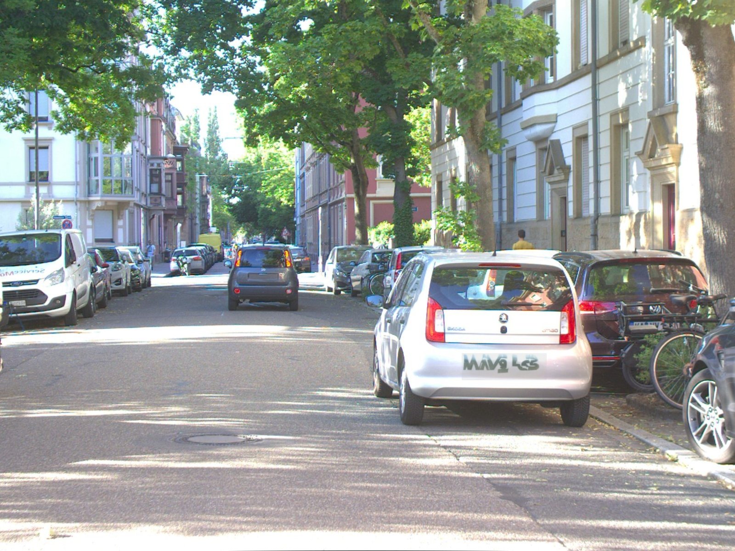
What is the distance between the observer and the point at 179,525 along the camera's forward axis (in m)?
8.65

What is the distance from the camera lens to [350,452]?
38.7 ft

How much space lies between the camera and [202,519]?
28.8 ft

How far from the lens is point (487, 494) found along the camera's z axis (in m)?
9.87

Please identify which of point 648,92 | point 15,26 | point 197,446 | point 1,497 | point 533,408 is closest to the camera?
point 1,497

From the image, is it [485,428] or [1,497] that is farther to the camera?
[485,428]

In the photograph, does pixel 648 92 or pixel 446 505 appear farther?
pixel 648 92

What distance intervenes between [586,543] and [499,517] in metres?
0.78

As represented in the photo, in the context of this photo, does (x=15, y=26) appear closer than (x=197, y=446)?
No

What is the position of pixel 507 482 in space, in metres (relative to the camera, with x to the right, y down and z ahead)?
(0.92, 1.36, 10.37)

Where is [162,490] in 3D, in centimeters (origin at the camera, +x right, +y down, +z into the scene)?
(-129, 135, 989)

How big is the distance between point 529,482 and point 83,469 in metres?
3.04

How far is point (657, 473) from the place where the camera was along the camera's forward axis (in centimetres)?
1104

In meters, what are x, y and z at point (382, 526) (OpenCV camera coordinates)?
(0.08, 1.38, 8.70)

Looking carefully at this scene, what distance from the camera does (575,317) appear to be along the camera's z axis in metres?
13.3

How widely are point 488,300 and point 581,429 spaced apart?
1414mm

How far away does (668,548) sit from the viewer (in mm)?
8211

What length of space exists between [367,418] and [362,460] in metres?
2.70

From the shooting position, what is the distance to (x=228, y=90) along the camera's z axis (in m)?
57.6

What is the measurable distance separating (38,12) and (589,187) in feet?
52.9

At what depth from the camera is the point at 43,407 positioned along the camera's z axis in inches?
594

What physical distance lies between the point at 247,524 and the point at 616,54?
24.0 m

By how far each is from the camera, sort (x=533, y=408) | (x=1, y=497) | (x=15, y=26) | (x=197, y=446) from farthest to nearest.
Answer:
(x=15, y=26) → (x=533, y=408) → (x=197, y=446) → (x=1, y=497)
